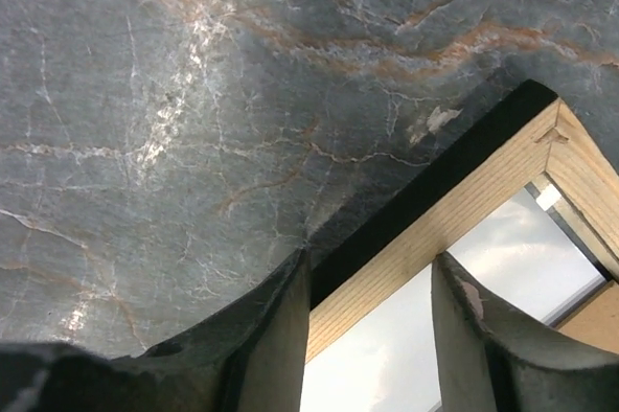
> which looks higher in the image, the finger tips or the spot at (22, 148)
the spot at (22, 148)
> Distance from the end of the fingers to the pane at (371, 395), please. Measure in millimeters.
80 millimeters
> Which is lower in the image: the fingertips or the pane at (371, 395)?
the pane at (371, 395)
